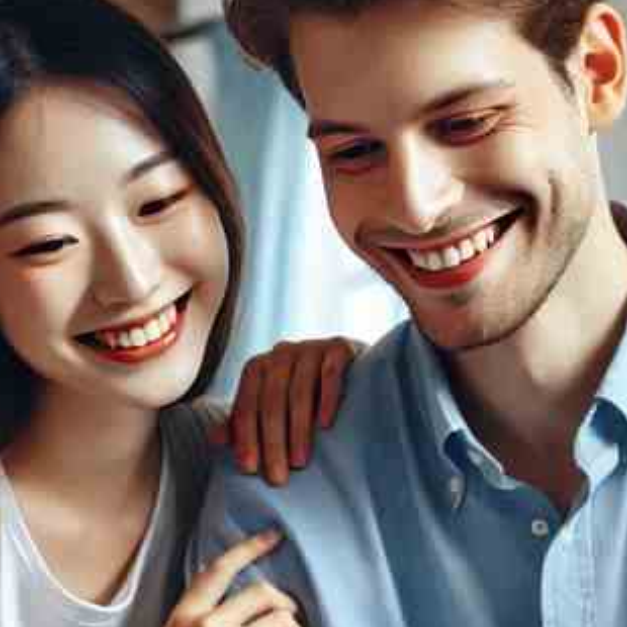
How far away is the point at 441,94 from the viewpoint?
1430mm

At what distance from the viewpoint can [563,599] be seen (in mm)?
1434

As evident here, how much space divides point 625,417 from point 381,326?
126 inches

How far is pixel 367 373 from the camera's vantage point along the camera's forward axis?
165 centimetres

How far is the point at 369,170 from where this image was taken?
1473 mm

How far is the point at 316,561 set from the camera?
1517 millimetres

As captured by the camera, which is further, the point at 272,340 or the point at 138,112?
the point at 272,340

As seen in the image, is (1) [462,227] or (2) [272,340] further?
(2) [272,340]

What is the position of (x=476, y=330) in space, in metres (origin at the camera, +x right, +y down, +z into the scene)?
(0.12, 0.01, 1.47)

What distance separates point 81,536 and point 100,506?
3cm

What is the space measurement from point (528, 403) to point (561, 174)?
0.64 ft

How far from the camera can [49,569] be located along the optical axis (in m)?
1.64

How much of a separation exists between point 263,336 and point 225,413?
112 inches

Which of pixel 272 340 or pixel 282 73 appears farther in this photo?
pixel 272 340

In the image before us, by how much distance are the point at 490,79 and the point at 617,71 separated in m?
0.20

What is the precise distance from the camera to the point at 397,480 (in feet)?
5.14

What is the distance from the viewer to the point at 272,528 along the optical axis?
5.11 feet

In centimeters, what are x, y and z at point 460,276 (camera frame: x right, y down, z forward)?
(11, -3, 146)

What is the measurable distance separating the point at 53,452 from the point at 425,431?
340mm

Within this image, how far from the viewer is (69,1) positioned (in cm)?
170

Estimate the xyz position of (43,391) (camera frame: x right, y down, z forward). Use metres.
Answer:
(-0.24, 0.07, 1.73)
